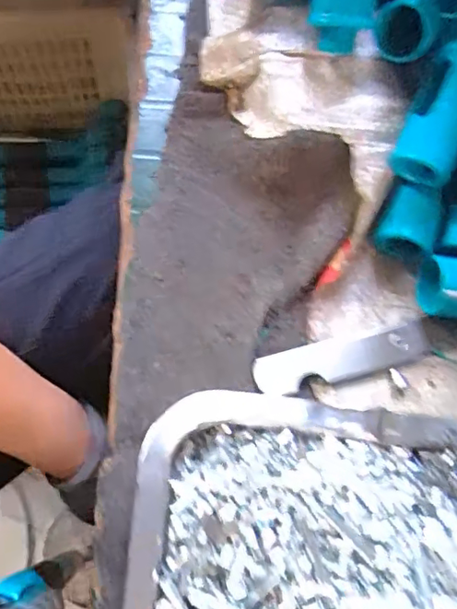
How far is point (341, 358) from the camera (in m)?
0.273
